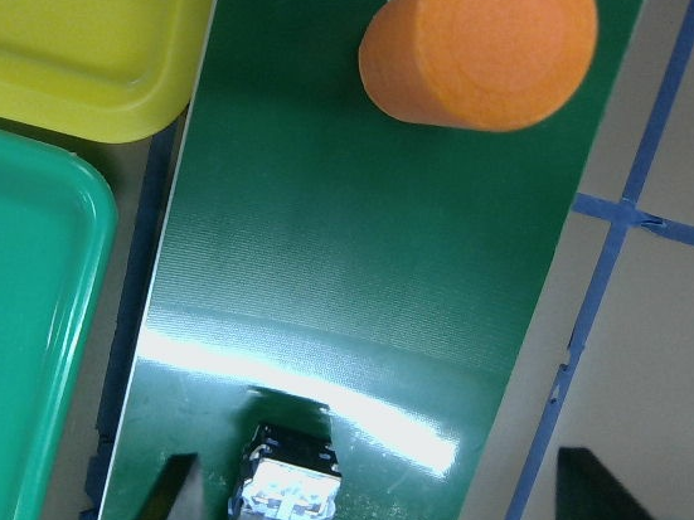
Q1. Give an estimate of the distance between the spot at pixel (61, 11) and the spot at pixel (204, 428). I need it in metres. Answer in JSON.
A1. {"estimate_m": 0.188}

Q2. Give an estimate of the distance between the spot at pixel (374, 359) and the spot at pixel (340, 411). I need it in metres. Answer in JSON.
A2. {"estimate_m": 0.026}

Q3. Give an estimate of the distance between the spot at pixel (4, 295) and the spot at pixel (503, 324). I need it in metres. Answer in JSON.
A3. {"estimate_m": 0.228}

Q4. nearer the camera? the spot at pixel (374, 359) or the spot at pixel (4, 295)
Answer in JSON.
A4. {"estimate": "spot at pixel (374, 359)"}

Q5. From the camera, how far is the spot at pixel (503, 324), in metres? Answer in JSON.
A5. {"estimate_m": 0.238}

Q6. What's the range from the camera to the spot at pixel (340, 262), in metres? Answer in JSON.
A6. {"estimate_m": 0.224}

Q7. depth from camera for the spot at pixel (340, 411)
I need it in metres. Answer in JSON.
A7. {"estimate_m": 0.238}

